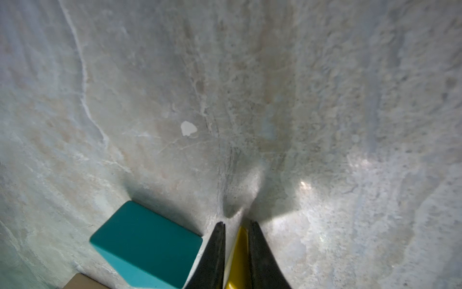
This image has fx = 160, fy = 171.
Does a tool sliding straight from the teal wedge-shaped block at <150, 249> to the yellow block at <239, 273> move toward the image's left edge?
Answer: no
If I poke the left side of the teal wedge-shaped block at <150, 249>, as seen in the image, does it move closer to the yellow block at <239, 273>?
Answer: yes
